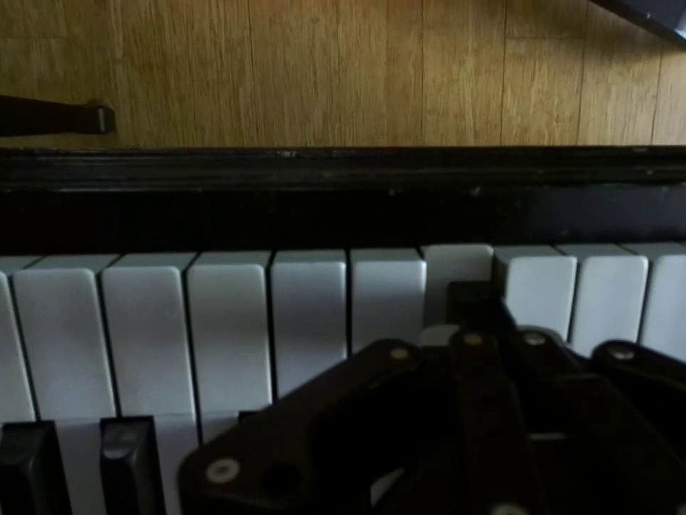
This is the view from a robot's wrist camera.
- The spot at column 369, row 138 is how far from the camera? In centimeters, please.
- about 86.9 cm
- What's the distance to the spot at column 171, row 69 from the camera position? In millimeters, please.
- about 841 mm
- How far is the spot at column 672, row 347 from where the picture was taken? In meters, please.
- about 0.164 m
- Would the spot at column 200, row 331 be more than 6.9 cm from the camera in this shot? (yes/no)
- yes
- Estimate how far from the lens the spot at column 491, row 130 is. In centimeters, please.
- about 87.2 cm
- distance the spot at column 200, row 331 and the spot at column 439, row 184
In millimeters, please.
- about 86 mm
